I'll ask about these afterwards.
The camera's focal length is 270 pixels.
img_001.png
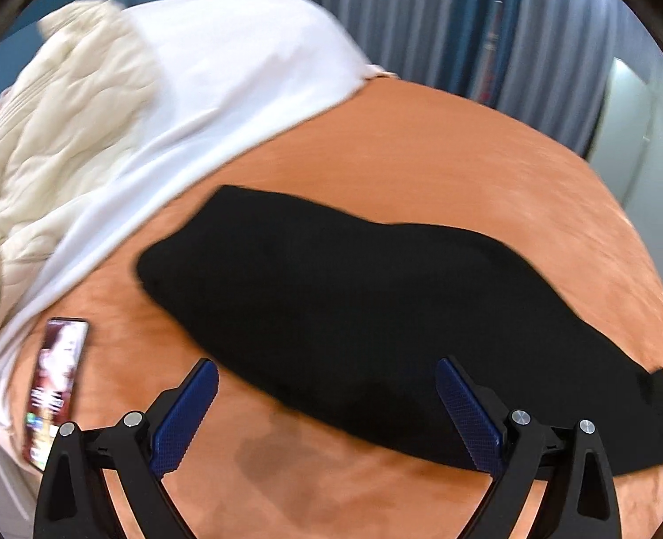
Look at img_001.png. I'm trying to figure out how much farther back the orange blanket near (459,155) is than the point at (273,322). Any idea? 301mm
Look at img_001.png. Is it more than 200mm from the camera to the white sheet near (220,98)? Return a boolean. true
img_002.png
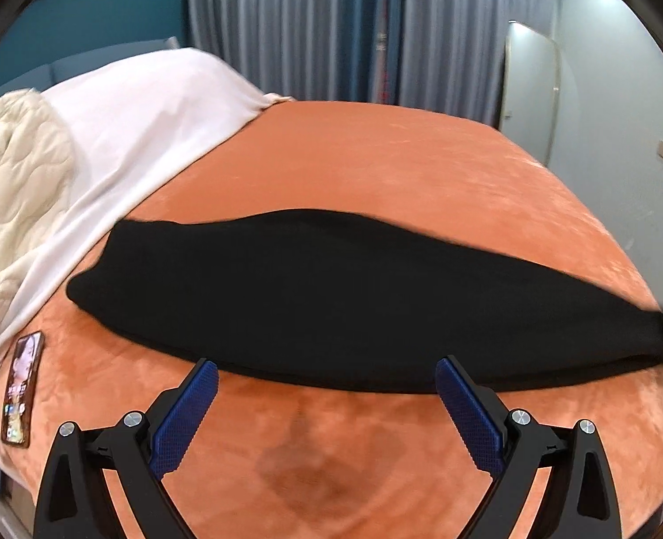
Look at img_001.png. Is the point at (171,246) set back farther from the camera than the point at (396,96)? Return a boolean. false
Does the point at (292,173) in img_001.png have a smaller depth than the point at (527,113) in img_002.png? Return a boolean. true
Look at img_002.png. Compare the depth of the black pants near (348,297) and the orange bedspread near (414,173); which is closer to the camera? the black pants
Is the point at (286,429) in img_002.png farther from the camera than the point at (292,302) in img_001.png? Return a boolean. false
